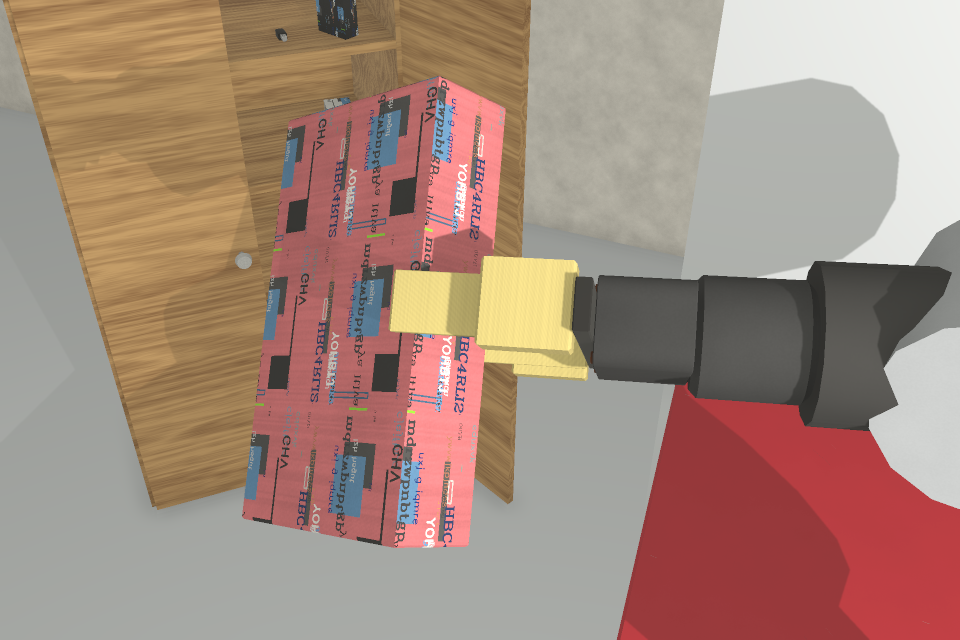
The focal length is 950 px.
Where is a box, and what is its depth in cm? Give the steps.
Position in the image: (329, 345)
Opposite edges: (354, 539), (393, 89)
Apparent size = √((393 - 354)² + (539 - 89)²) = 452 px
Physical size ≈ 17.3 cm
Distance = focal length · physical size / apparent size = 950 · 17.3 / 452 = 36.4 cm
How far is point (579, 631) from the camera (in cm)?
162.5
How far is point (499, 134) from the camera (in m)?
0.380
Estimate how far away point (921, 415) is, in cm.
32.9
